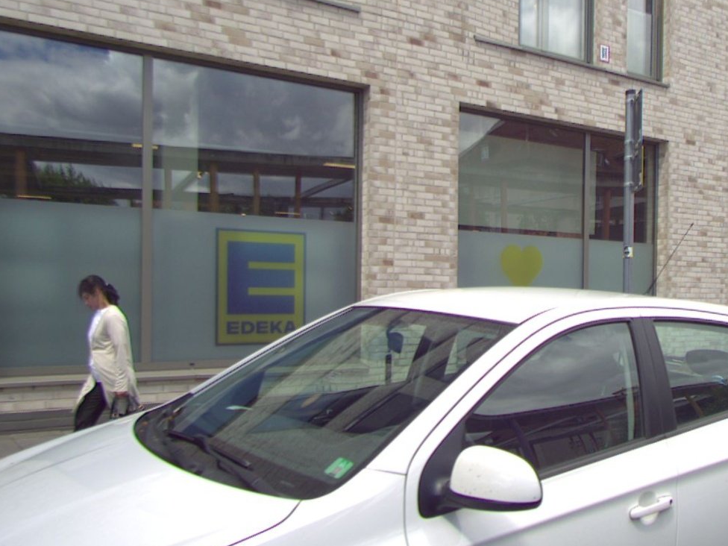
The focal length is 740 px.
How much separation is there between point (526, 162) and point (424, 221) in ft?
7.43

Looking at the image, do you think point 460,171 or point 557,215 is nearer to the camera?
point 460,171

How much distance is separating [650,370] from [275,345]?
2093 millimetres

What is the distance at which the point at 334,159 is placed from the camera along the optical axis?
9.07m

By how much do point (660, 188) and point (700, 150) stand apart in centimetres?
100

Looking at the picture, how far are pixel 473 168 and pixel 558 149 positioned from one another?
5.25 feet

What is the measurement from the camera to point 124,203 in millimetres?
7949

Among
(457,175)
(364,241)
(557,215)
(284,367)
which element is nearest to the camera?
(284,367)

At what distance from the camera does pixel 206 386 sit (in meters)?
3.08

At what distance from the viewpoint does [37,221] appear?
25.2ft

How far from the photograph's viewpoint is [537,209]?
35.0ft

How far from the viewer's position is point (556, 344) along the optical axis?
2374mm

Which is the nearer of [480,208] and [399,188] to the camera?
[399,188]

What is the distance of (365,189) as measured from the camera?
905cm

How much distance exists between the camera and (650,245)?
1134 cm

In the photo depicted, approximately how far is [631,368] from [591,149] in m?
10.5

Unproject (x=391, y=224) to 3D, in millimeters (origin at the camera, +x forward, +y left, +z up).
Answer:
(9050, -349, 572)

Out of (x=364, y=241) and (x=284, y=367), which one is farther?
(x=364, y=241)

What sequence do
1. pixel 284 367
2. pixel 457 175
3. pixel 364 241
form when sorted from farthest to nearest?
1. pixel 457 175
2. pixel 364 241
3. pixel 284 367

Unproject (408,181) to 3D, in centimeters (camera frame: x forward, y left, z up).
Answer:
(916, -56, 107)

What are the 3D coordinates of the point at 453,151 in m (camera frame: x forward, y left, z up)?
(9.44, -1.16, 1.50)

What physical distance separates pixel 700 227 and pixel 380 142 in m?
5.84

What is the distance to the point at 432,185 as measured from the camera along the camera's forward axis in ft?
30.5
